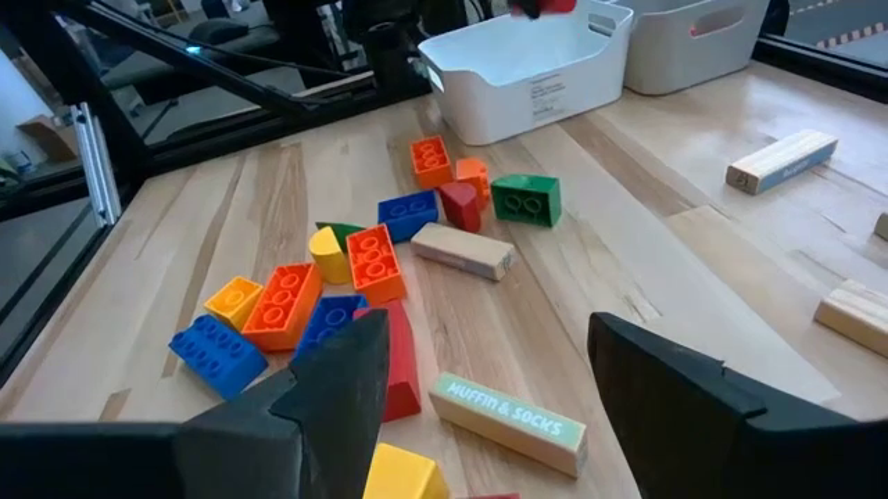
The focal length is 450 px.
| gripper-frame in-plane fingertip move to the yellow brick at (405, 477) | 2.9cm left / 9.5cm down |
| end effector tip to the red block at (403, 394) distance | 13.5cm |
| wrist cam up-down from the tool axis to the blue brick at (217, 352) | 10.2cm down |
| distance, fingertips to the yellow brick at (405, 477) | 10.9cm |
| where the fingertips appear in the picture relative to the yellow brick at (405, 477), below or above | above |
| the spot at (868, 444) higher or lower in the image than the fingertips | lower |
